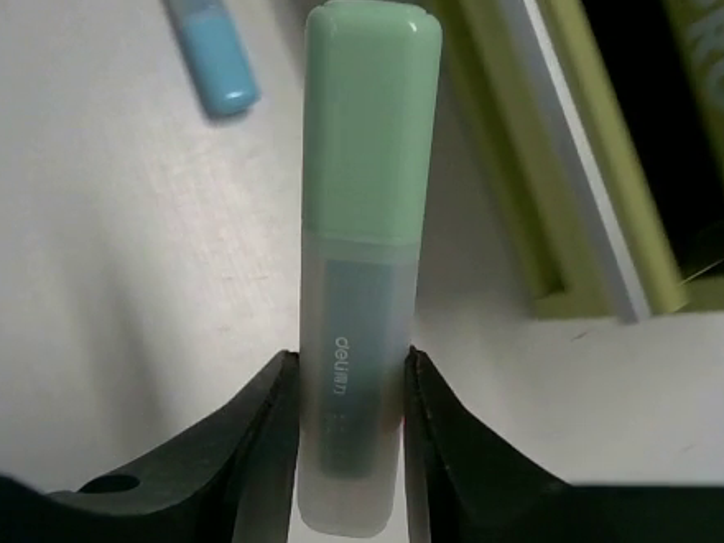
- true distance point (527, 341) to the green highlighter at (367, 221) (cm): 26.3
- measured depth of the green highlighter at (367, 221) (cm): 12.3
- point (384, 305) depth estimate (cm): 12.8
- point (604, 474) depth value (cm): 37.3
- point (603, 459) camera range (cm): 37.4
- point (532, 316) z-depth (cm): 36.6
